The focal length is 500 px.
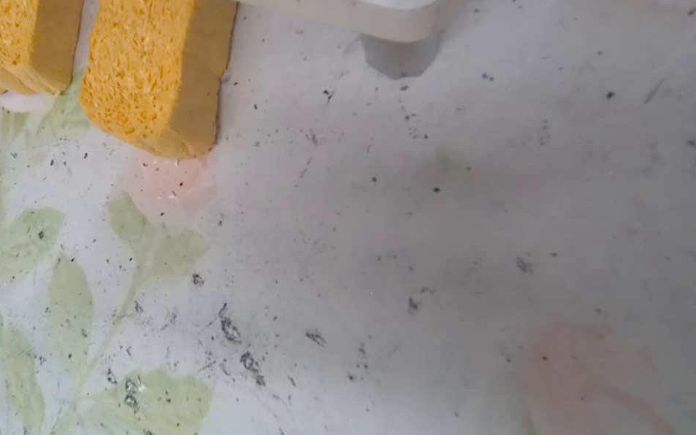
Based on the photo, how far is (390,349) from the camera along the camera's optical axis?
0.18 metres

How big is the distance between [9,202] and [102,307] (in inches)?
3.03

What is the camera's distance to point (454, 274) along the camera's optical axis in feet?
0.59

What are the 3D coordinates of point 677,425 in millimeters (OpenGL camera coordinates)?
(85, -53, -168)

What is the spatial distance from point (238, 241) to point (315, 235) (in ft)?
0.10

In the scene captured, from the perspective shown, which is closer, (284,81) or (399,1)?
(399,1)

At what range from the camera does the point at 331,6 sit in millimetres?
134

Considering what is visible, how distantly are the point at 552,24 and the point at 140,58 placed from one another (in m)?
0.14

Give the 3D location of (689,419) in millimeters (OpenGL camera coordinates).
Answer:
(88, -51, -168)

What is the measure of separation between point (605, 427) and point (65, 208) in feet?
0.69

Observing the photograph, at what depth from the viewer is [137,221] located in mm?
199

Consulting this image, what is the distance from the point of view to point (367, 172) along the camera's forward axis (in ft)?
0.62

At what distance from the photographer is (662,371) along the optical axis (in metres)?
0.17

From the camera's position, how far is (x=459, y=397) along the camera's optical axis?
0.575ft

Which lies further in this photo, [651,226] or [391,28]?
[651,226]

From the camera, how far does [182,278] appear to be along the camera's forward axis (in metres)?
0.19

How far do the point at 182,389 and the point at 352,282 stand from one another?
0.08 m

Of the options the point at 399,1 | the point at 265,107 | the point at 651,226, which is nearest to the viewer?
the point at 399,1

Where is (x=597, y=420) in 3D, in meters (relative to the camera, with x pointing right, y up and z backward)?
(0.067, -0.055, -0.171)

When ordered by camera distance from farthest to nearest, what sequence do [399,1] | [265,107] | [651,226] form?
[265,107]
[651,226]
[399,1]

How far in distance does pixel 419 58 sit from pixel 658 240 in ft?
0.28

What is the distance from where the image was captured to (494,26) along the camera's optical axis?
0.19 meters

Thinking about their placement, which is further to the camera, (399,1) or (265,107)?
(265,107)
